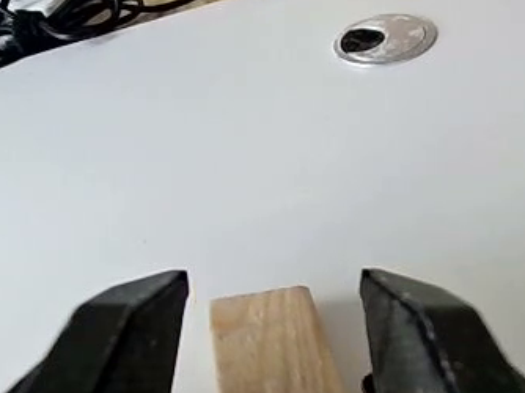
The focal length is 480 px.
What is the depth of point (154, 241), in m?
0.217
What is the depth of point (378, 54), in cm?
28.3
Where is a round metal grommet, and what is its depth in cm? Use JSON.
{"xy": [382, 40], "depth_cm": 29.2}
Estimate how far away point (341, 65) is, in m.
0.284
